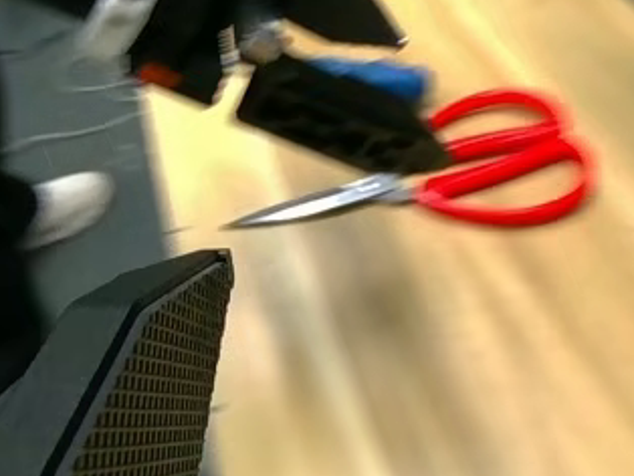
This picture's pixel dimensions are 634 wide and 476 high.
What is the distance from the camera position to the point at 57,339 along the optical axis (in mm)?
78

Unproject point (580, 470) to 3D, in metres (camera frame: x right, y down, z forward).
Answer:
(0.090, 0.080, 0.266)

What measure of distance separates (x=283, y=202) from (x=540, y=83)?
0.156m

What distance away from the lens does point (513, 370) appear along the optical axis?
297 mm

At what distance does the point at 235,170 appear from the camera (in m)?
0.392

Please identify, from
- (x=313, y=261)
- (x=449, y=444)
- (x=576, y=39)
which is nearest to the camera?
(x=449, y=444)

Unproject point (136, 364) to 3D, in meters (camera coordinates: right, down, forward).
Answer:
(-0.016, 0.011, 0.075)

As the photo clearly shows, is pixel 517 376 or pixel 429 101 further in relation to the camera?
pixel 429 101

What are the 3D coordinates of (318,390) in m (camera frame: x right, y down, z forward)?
(0.001, 0.056, 0.302)

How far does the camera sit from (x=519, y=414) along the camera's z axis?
28.4 cm

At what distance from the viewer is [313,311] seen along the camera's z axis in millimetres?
326

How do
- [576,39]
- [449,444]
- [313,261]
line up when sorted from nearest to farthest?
1. [449,444]
2. [313,261]
3. [576,39]

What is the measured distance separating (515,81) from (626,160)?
81 mm

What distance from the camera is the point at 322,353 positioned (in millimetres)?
312

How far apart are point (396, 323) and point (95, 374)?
25.3cm

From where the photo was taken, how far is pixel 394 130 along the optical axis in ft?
0.893

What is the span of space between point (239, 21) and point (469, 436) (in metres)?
0.162

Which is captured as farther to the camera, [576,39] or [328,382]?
[576,39]

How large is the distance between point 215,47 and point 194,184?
141 mm

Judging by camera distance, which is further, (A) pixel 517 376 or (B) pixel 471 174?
(B) pixel 471 174

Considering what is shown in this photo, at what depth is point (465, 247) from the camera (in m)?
0.343

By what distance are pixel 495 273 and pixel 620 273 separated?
5.2cm

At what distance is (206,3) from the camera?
0.792ft
